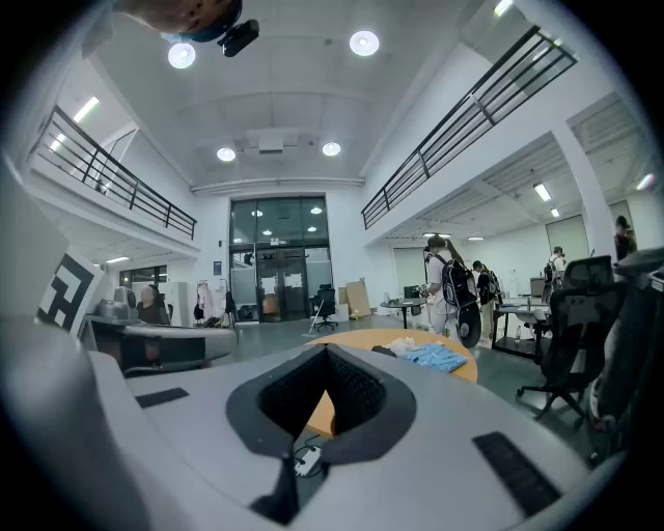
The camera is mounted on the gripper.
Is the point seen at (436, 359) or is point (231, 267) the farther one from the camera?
point (231, 267)
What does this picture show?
It shows a wide fisheye view of a tall, white-walled indoor workspace with a round wooden-coloured table, office chairs and several people in the background.
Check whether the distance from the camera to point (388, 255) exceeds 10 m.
no
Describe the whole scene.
A fisheye camera looks over a grey and black device in the foreground towards a round, light wood-coloured table with blue and pale cloth-like items on it. Behind it is a high-ceilinged room with dark-framed glass doors, upper-level railings and round ceiling lights. Several people, some wearing backpacks, stand on the right near desks and black office chairs.
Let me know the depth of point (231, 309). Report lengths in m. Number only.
3.96
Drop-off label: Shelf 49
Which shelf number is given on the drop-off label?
Shelf 49
